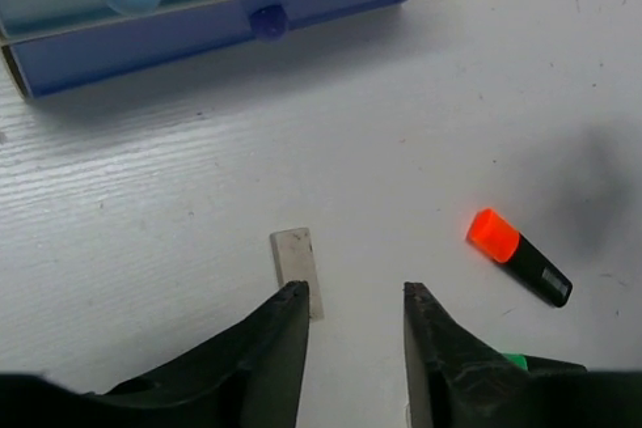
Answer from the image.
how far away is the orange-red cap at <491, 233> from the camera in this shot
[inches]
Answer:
14.1 inches
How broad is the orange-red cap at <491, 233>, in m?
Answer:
0.037 meters
